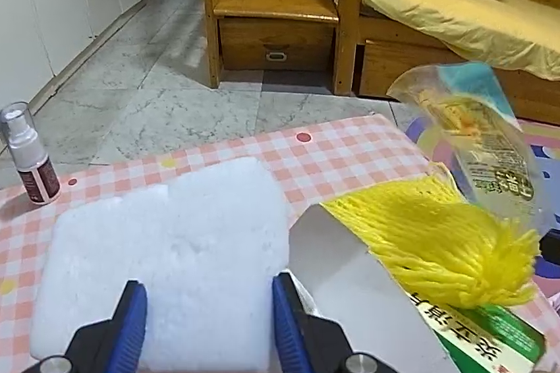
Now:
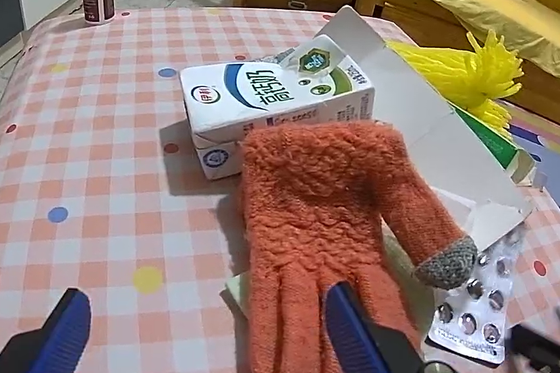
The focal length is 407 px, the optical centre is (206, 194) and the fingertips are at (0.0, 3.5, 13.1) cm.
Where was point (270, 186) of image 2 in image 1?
out of view
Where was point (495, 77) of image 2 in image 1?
[504, 285]
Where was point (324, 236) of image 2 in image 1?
out of view
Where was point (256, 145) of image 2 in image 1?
out of view
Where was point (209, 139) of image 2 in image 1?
out of view
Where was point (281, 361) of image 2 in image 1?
out of view
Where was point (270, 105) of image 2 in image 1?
out of view
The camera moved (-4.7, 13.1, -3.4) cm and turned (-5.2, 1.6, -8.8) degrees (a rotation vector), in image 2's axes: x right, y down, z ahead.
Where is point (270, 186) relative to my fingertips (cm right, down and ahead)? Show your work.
Same point in image 1: out of view, so can't triangulate
Estimated depth ≈ 19.4 cm
Right of the camera = (x − centre x) × depth ÷ focal length = (270 − 206) × 19.4 ÷ 407 = 3.1 cm
Down from the camera = (y − centre y) × depth ÷ focal length = (186 − 194) × 19.4 ÷ 407 = -0.4 cm
From the fingertips = (right, down, depth) − fingertips = (3.1, -0.4, 19.4) − (0.0, 3.5, 13.1) = (3.1, -3.9, 6.3) cm
Between the fingers? no
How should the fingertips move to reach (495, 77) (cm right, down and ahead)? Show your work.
Same point in image 1: (504, 285)
Lens distortion: too large to triangulate
Estimated depth ≈ 20.4 cm
Right of the camera ≈ 18.4 cm
Down from the camera ≈ -7.5 cm
From the fingertips = (right, down, depth) − fingertips = (18.4, -7.5, 20.4) − (0.0, 3.5, 13.1) = (18.4, -11.0, 7.3) cm
Between the fingers? no
